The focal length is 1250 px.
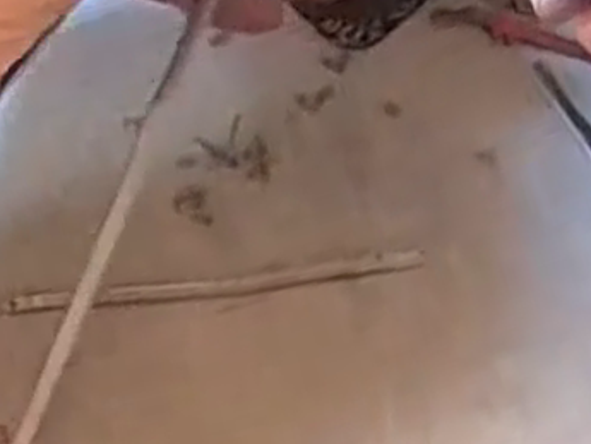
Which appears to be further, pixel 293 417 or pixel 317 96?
pixel 317 96

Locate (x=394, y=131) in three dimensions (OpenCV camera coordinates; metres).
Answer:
(0.024, -0.022, 0.311)

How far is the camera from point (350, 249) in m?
0.295

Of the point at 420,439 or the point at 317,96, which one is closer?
the point at 420,439

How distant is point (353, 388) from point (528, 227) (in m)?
0.060

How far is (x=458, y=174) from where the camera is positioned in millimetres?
307

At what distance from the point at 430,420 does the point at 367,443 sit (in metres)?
0.015

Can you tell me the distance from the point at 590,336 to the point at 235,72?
0.106m

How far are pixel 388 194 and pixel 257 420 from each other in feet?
0.209

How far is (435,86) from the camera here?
12.47 inches

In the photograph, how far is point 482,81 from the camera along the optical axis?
317 millimetres

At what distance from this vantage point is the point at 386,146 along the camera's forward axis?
1.011ft

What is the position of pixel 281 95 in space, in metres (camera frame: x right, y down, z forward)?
(-0.004, -0.031, 0.311)

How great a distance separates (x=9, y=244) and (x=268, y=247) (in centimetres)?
6.0

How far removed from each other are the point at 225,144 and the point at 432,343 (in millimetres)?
69

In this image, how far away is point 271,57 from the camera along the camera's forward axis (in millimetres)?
315

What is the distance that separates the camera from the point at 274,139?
0.306m

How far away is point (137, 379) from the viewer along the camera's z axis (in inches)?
10.98

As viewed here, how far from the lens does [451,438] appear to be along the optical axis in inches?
11.12

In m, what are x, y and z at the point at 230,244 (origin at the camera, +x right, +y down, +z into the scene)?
(-0.015, 0.005, 0.293)
